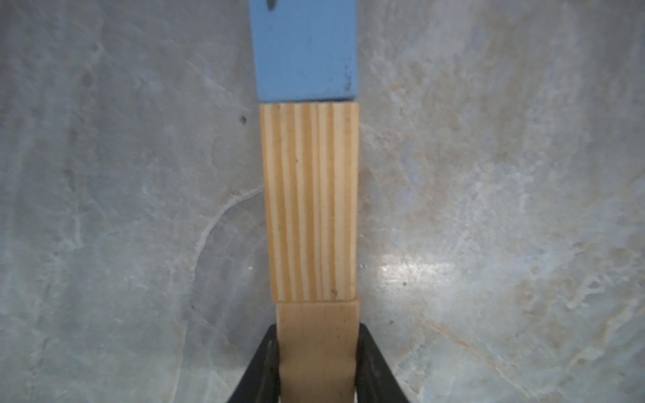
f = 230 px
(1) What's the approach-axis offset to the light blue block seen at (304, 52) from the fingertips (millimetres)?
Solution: 7
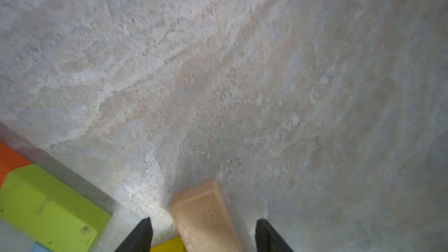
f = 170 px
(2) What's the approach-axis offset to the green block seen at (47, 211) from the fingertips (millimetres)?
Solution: 8
